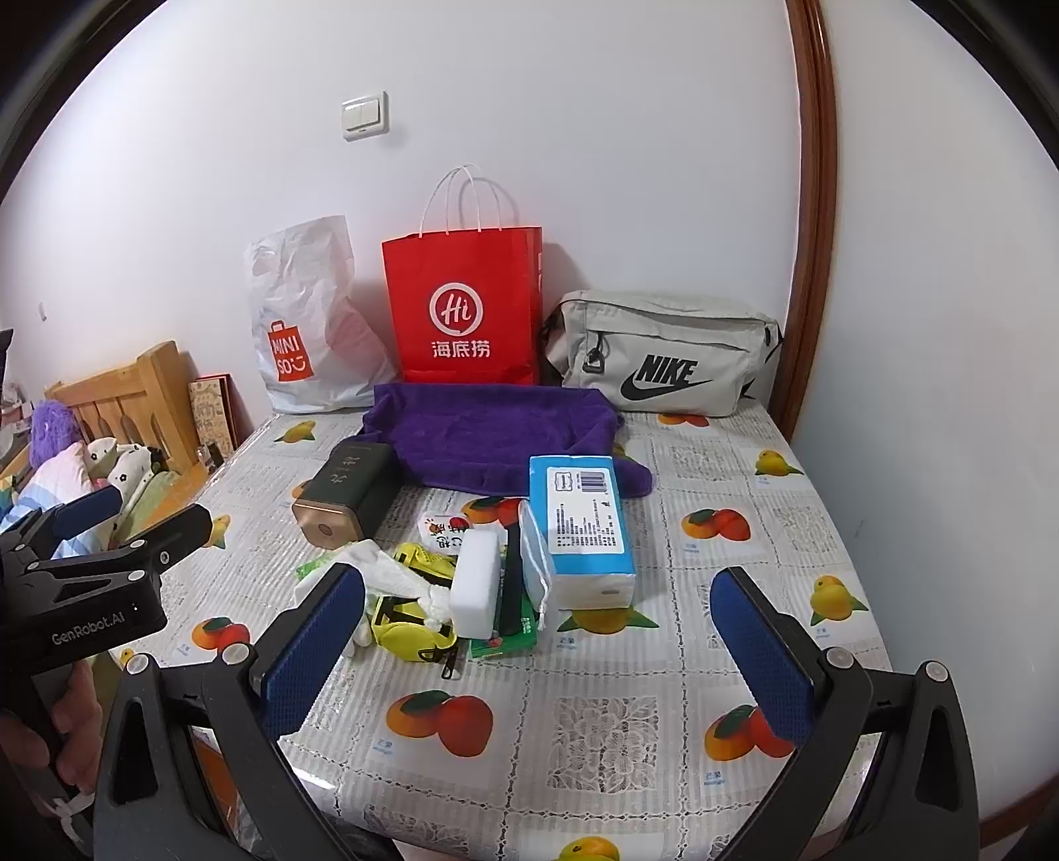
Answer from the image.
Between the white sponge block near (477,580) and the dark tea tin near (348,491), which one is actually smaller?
The white sponge block.
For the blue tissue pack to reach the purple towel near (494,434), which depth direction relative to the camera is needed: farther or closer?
Farther.
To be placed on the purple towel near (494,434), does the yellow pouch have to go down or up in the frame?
Up.
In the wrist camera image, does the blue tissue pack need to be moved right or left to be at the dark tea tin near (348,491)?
Left.
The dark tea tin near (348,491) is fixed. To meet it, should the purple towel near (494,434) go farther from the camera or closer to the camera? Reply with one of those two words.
Closer.
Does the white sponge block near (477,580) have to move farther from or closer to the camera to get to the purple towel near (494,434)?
Farther.
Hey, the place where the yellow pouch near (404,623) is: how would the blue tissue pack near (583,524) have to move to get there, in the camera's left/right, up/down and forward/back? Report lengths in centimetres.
Left 14.6 centimeters, down 7.3 centimeters and back 6.1 centimeters.
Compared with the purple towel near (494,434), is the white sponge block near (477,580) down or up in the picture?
Down.
